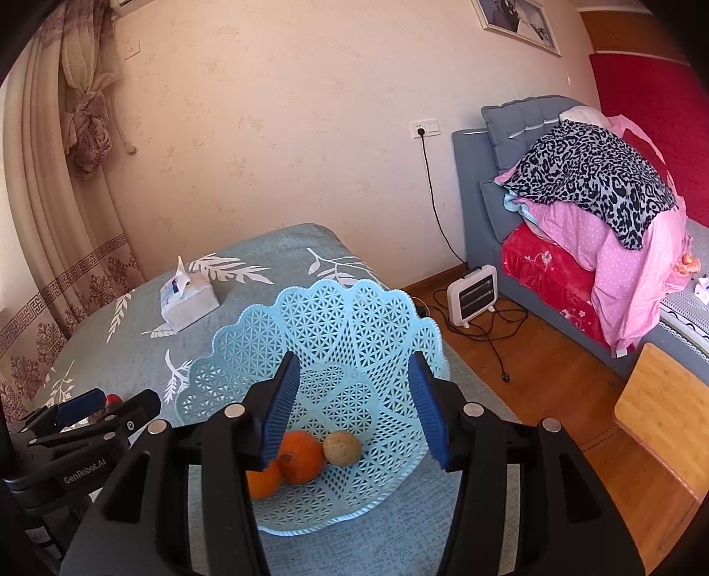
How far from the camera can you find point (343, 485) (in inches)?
5.48

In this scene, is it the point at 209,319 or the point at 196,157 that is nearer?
the point at 209,319

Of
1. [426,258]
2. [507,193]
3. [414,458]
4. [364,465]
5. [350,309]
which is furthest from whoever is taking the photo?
[426,258]

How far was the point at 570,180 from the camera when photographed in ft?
2.560

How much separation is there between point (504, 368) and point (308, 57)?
1.627 meters

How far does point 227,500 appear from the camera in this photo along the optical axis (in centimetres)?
4.2

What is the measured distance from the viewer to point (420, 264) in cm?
152.8

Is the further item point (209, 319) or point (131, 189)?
point (131, 189)

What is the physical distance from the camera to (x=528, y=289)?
1.145m

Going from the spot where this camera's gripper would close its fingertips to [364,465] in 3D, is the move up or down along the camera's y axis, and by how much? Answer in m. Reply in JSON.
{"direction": "down", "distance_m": 0.079}

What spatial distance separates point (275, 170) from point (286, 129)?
0.643 feet

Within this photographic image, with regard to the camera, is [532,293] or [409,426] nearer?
[409,426]

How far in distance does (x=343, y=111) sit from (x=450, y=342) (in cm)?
119.0

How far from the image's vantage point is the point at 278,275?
0.446 meters

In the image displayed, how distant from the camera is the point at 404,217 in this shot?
137.5cm

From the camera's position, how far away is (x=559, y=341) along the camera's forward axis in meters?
0.994

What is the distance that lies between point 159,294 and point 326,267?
385mm

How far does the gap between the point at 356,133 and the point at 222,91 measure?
65.7 cm

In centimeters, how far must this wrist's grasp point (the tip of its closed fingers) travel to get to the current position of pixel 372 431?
8.7

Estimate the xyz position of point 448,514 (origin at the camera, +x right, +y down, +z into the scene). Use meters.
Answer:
(0.058, 0.132, 0.113)

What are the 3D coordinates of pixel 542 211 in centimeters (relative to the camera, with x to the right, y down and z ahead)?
(85.5, -35.2, 96.3)

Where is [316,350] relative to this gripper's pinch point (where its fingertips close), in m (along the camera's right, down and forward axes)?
(-0.035, 0.022, 0.131)

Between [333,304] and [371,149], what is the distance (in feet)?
3.751

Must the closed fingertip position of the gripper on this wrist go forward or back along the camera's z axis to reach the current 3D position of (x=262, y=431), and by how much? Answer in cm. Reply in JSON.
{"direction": "back", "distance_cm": 5.9}

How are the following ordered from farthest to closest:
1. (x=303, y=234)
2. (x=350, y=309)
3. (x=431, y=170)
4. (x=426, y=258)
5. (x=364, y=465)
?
(x=426, y=258) → (x=431, y=170) → (x=303, y=234) → (x=350, y=309) → (x=364, y=465)

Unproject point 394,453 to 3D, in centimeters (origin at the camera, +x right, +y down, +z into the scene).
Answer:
(2.7, 10.1, 14.7)

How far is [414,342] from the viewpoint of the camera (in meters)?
0.199
